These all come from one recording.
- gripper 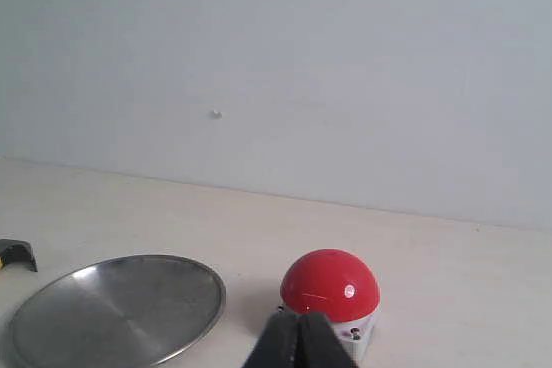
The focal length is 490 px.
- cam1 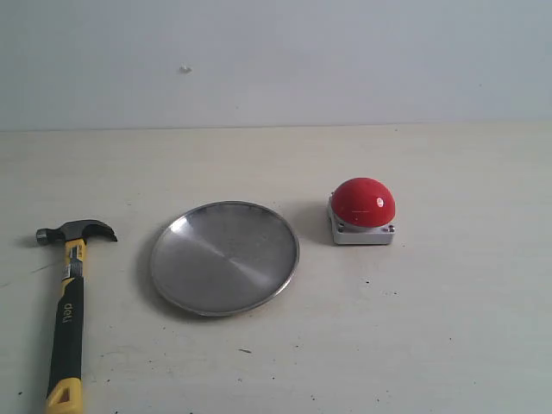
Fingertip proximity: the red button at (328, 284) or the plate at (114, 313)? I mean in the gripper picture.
The red button.
